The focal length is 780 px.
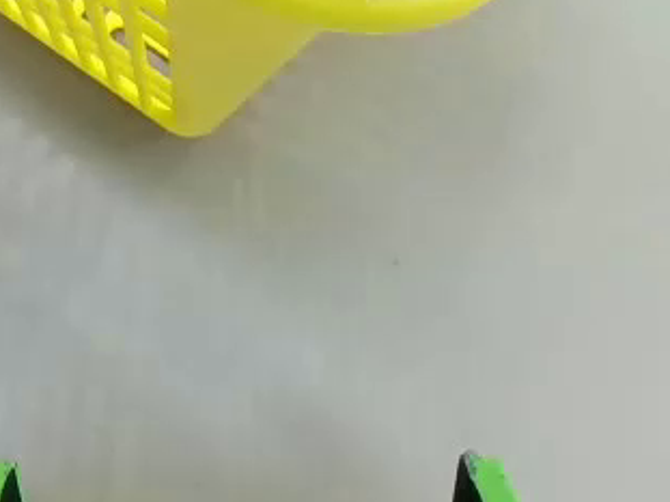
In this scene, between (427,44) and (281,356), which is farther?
(427,44)

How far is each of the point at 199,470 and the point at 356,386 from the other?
0.059 meters

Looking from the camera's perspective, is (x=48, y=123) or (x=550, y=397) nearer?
(x=48, y=123)

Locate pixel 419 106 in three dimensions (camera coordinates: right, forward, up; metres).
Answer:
(0.032, 0.286, 0.053)

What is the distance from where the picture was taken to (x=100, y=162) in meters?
0.251

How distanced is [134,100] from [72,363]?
0.286 feet

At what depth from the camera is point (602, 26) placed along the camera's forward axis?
1.037 feet

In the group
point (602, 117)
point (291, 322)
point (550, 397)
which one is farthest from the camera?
point (602, 117)

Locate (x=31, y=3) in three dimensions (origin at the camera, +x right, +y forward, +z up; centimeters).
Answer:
(-8.5, 20.3, 7.1)

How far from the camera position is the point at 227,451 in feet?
0.809

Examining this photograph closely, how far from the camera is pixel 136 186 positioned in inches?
9.97

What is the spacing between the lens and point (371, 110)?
28.0cm

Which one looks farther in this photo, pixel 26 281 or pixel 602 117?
pixel 602 117

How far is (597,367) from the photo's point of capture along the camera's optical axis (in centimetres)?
28.7

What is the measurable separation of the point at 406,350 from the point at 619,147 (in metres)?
0.126

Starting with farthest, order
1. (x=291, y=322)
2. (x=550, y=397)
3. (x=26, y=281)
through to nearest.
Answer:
(x=550, y=397), (x=291, y=322), (x=26, y=281)

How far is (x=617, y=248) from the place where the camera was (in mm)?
298

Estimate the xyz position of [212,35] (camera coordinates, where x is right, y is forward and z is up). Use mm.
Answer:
(-23, 148, 42)

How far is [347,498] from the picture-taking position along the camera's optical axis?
25.4cm

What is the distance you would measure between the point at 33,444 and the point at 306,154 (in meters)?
0.134

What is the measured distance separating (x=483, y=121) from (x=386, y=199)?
0.170ft

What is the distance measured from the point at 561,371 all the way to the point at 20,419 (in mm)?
191

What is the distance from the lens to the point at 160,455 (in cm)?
24.1
